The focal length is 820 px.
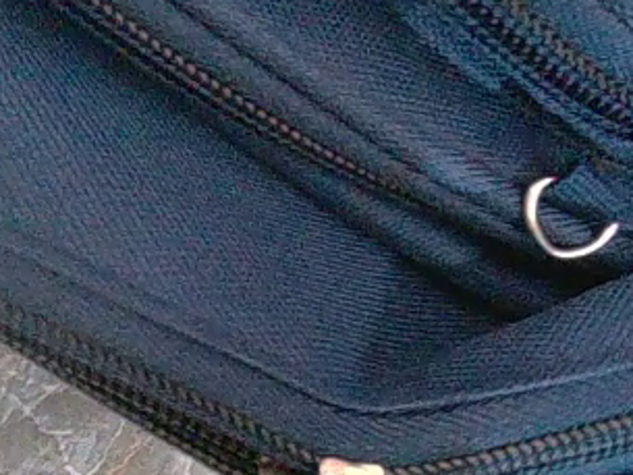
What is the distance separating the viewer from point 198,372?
3.52 inches

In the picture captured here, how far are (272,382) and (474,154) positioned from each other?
0.118 ft

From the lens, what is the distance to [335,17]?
0.093 m

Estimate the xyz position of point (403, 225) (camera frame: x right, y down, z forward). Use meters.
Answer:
(0.011, -0.001, 0.104)

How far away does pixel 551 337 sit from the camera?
0.097 meters

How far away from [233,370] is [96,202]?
0.025 meters

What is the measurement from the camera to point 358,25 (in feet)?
0.307

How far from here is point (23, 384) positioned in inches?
6.17

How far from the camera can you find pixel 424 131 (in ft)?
0.317

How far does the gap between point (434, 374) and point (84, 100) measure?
0.172ft

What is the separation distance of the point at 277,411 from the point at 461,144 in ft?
0.125

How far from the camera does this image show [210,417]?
8.9cm

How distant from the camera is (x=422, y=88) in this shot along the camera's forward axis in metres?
0.096

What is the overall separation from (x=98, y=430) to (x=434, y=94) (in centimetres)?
10.1

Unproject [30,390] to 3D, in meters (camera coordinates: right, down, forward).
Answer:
(-0.057, 0.030, 0.157)

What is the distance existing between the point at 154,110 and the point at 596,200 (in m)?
0.055

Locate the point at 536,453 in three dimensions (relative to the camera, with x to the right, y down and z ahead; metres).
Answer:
(0.025, 0.024, 0.091)

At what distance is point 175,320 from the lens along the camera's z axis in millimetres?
91
